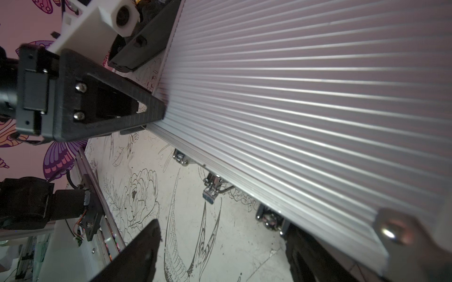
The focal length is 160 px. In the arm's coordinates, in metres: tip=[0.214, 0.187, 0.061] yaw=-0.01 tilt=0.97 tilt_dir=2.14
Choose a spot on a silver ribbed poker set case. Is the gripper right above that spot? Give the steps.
Silver ribbed poker set case: pixel (305, 91)
Where the gripper would land: (262, 217)
Offset right in the picture ≈ 0.055 m
Offset up in the picture ≈ 0.064 m
Picture right, in the arm's axes = (cos(yaw), sin(yaw)) = (cos(-0.01), sin(-0.01)) = (1.000, -0.010)
Picture up, in the arm's axes = (-sin(yaw), cos(yaw)) = (0.010, 1.000)
Move = offset right × picture right + offset up × picture up = 0.055 × (1.000, -0.010) + 0.064 × (0.010, 1.000) = (0.056, 0.063) m
New position = tip + move = (0.214, 0.187) + (0.056, 0.063) = (0.270, 0.250) m
Length of the move = √(0.056² + 0.063²) = 0.084 m
Lined up (within 0.02 m)? 0.084 ≥ 0.02, so no
